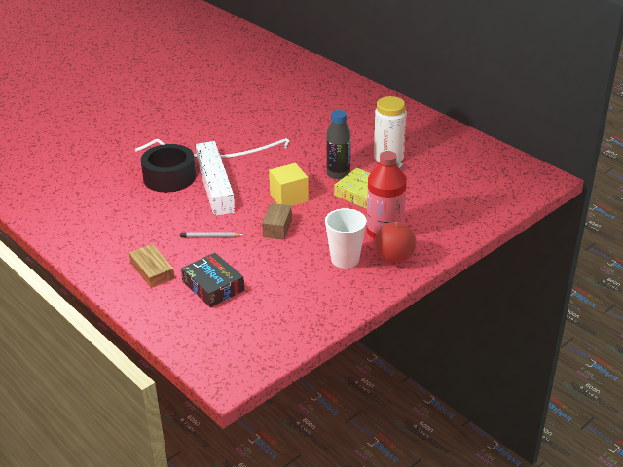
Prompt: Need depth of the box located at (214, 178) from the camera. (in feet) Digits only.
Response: 6.0

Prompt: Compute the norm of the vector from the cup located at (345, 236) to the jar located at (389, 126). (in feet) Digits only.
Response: 1.2

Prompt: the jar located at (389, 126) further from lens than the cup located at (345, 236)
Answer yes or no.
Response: Yes

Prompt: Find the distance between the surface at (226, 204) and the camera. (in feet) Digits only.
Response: 5.9

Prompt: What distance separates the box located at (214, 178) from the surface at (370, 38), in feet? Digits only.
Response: 1.9

